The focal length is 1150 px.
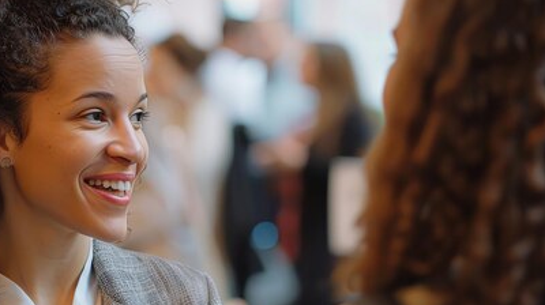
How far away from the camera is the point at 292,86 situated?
9.22m

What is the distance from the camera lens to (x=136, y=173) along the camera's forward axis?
192 centimetres

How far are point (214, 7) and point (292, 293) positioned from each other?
524 cm

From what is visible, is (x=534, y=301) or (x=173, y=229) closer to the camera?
(x=534, y=301)

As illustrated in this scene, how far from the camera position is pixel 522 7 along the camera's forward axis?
4.26ft

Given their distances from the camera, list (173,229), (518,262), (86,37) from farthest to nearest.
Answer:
1. (173,229)
2. (86,37)
3. (518,262)

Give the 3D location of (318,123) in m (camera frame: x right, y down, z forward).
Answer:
(0.23, -0.15, 5.93)

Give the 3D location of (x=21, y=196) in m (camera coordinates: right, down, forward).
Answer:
(-0.42, 0.07, 1.91)

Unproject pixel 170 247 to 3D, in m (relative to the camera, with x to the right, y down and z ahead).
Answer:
(-0.48, 0.44, 5.36)

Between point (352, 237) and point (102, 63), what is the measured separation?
3.33 metres

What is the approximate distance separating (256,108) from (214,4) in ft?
8.57

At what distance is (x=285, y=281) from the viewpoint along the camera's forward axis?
8200 mm

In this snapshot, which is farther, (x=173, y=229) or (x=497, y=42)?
(x=173, y=229)

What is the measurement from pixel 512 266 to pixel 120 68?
0.85 metres

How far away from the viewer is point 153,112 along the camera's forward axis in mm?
6181

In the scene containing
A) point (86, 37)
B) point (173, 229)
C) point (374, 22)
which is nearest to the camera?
point (86, 37)

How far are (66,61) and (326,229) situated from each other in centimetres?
425

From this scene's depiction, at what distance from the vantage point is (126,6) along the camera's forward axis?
2.06 metres

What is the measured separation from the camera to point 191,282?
2049mm

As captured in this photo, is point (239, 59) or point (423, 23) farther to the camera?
point (239, 59)

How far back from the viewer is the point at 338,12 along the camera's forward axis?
10334 mm

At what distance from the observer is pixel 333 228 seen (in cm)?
537

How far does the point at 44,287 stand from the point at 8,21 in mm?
452
